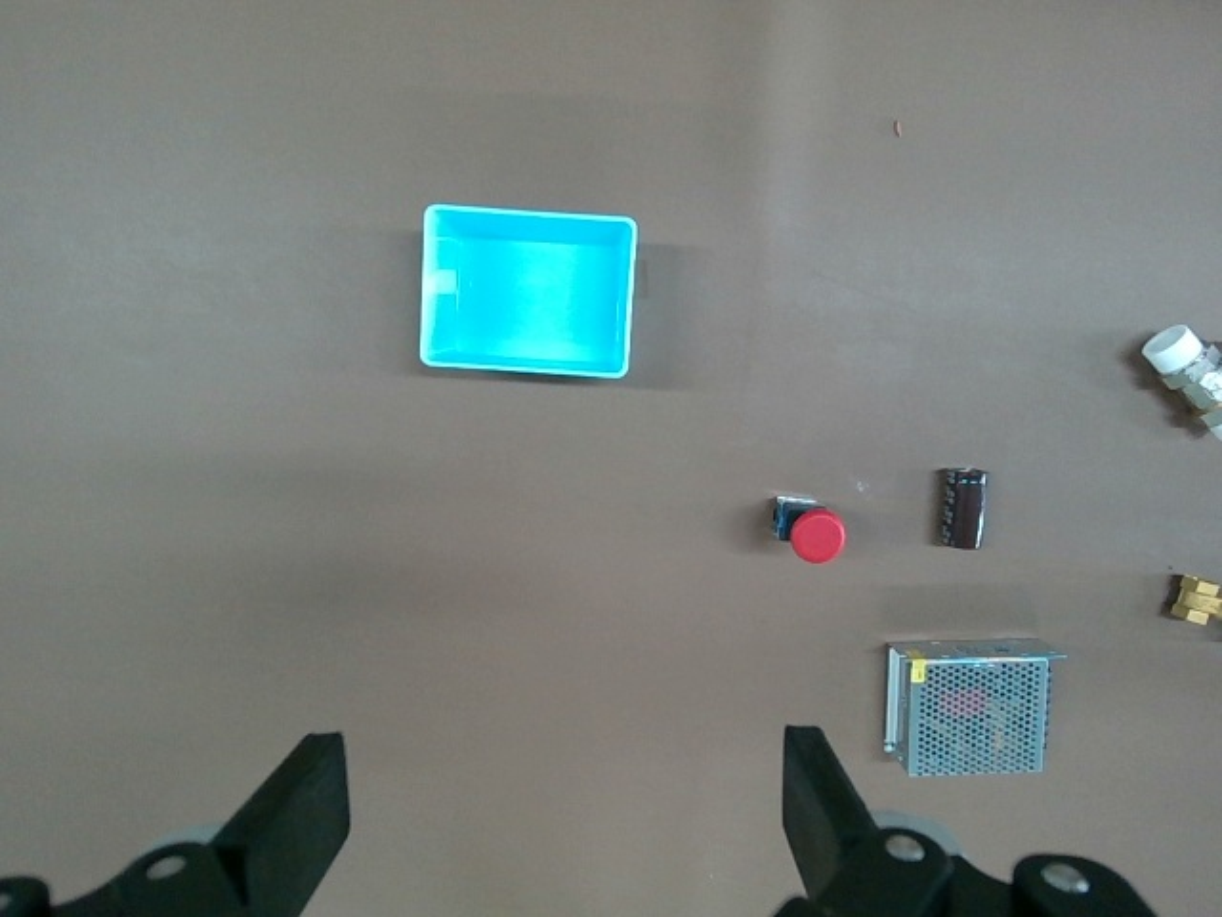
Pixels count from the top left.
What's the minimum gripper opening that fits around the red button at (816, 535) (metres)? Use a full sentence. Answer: The real-world width of the red button at (816, 535) is close to 0.039 m.
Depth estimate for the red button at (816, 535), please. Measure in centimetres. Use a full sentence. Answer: The distance from the camera to the red button at (816, 535) is 52.3 cm.
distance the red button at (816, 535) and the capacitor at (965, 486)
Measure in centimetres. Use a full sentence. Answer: The segment joining the red button at (816, 535) and the capacitor at (965, 486) has a length of 14.3 cm.
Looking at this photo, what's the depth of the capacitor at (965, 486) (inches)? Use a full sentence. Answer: The estimated depth of the capacitor at (965, 486) from the camera is 22.5 in.
